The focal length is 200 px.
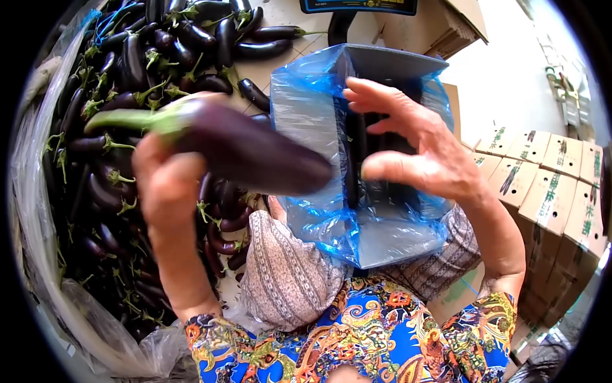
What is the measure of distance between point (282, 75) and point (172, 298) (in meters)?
0.39

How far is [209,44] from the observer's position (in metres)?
0.39

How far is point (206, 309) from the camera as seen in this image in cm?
26.2

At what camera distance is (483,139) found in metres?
0.63

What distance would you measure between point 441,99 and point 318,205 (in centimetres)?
32.0

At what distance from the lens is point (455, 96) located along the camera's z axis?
0.957 feet

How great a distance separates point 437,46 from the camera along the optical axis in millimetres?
271

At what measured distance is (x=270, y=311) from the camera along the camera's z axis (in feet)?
0.65

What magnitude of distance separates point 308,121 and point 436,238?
0.944ft

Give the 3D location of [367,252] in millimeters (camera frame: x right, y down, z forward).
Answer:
(98, 97, 298)

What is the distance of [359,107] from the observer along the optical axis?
203mm

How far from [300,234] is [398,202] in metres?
0.26

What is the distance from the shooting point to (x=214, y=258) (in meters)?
0.65

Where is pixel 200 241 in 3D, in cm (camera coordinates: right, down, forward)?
(-38.6, 18.2, 64.3)

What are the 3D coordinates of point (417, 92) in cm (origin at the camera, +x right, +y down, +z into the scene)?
(21.6, -19.5, 31.1)

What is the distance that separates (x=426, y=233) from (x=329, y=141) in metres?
0.24

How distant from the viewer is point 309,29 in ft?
2.33
